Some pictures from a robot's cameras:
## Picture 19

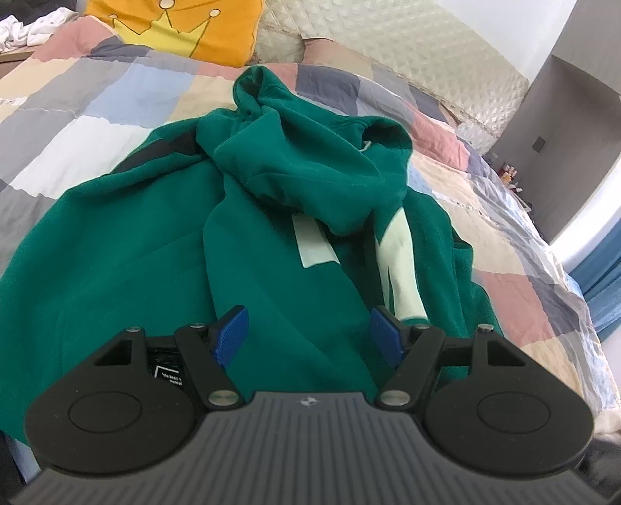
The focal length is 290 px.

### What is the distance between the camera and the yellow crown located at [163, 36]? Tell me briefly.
About 55.6 cm.

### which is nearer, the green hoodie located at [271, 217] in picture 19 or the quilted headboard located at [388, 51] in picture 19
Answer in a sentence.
Pretty sure it's the green hoodie.

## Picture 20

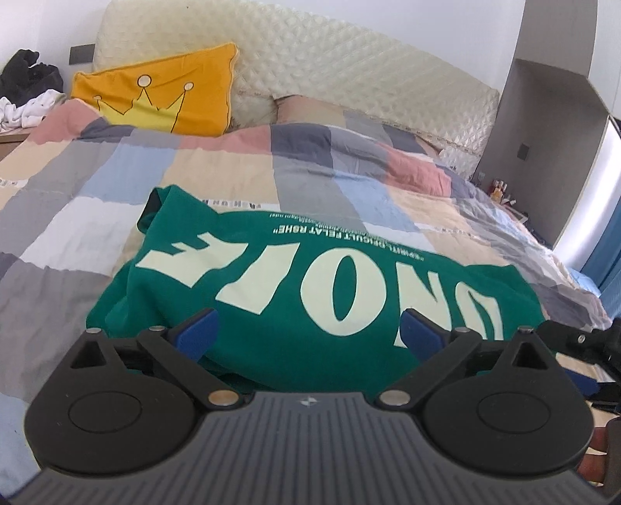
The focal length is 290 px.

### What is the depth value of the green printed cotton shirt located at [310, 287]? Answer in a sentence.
The camera is 23.5 cm from the green printed cotton shirt located at [310, 287].

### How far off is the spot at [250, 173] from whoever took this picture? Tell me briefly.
62.5 cm or so.

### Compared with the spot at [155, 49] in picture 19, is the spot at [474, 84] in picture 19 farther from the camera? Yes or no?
Yes.

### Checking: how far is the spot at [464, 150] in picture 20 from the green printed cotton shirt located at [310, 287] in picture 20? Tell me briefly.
About 131.2 cm apart.

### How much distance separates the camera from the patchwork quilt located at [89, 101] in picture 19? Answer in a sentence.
That's 34.4 cm.

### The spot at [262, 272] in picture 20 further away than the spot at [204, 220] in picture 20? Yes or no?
No.

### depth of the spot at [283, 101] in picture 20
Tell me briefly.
94.7 cm or so.

